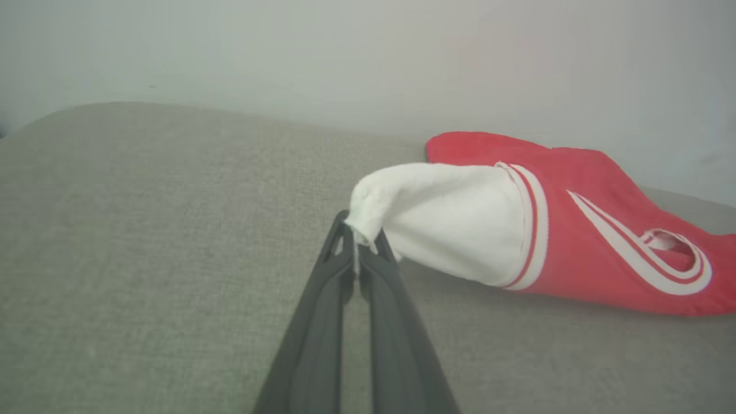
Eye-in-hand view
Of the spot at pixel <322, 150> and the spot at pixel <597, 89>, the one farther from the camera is the spot at pixel <597, 89>.
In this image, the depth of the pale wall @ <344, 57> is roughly 43 cm.
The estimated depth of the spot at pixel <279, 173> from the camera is 25 cm.
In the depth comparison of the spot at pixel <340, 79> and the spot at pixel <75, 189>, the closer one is the spot at pixel <75, 189>.
